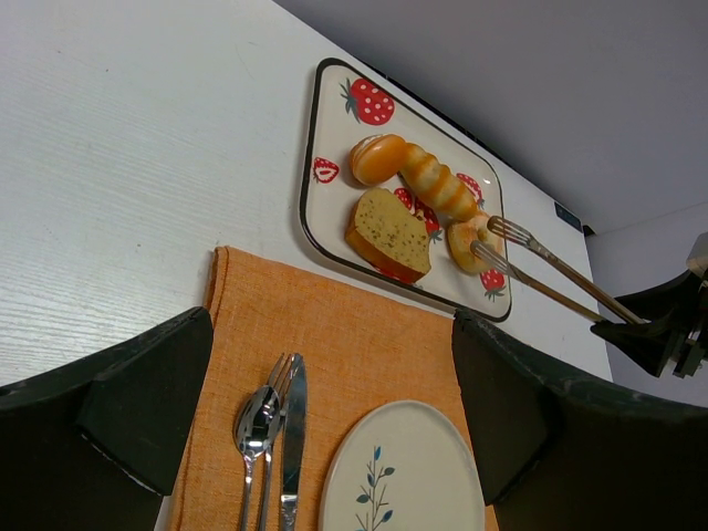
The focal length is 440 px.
Query: Which would the camera see as farther away: the spot at pixel (x=273, y=360) or the spot at pixel (x=25, y=305)?
Result: That would be the spot at pixel (x=273, y=360).
Query: Please identify which of the slice at (x=389, y=233) and the point at (x=466, y=247) is nearest the camera.
Result: That would be the slice.
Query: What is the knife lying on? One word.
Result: Cloth
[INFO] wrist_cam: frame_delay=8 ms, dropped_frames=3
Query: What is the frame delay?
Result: The frame delay is 8 ms.
Query: depth from camera for the spot at pixel (x=667, y=476)
A rough figure will do.
Result: Roughly 0.05 m from the viewpoint.
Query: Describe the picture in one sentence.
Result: A white table holds a strawberry-patterned tray of bread and pastries, with an orange cloth carrying cutlery and a leaf-decorated plate, while a gripper holding two forks reaches in from the right.
